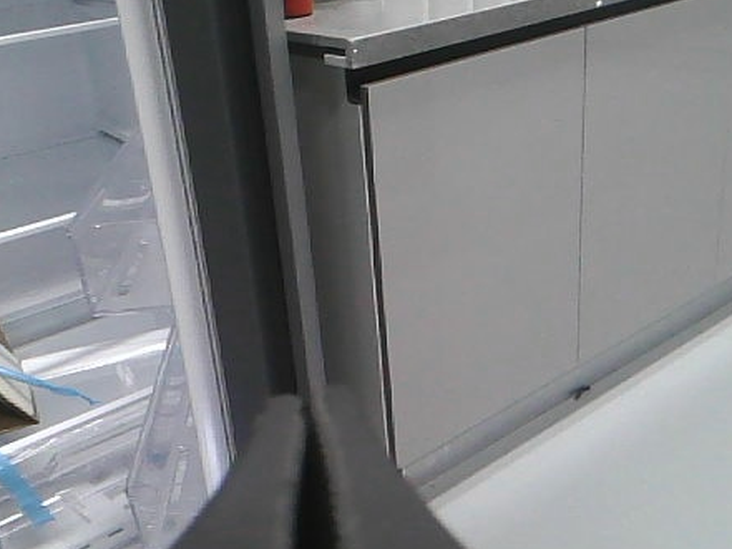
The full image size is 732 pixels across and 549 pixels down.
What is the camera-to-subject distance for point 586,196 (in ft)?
5.17

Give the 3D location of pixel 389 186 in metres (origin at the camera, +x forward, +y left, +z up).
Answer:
(1.247, -0.036, 0.135)

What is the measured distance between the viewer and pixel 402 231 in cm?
129.4

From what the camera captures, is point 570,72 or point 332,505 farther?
point 570,72

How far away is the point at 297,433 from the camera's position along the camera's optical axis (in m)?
0.10

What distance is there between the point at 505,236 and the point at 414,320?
0.24 metres

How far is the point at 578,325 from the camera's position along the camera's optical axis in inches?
67.06

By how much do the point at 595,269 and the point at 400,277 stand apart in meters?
0.54

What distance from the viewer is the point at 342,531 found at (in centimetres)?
8.1

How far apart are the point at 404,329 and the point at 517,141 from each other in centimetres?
37.5

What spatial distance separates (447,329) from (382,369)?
0.502 ft

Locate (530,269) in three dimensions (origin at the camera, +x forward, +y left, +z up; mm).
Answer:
(1541, -304, 11)

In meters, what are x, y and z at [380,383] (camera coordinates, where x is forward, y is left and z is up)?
(1.359, -0.024, -0.180)

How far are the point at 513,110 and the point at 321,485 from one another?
4.387ft

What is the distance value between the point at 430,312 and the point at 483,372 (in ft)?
0.71

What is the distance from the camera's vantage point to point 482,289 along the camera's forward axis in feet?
4.82

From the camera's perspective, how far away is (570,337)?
1698mm

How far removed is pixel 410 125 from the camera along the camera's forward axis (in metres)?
1.24

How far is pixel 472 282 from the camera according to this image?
144.6 cm
